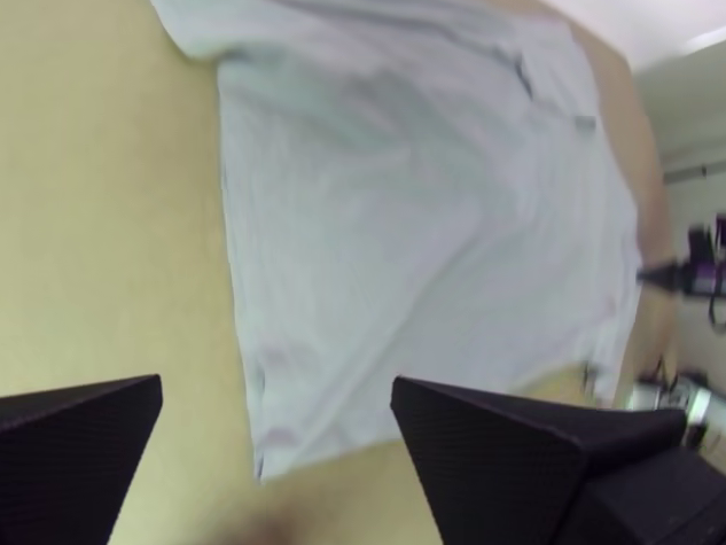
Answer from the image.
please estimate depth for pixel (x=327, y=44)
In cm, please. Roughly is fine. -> 31 centimeters
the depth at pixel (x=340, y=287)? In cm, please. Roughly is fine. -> 30 centimeters
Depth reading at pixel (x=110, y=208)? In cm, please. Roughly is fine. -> 23 centimeters
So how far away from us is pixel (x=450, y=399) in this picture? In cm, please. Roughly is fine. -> 8 centimeters
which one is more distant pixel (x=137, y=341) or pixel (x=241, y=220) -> pixel (x=241, y=220)
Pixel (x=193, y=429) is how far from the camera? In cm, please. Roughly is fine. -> 25 centimeters
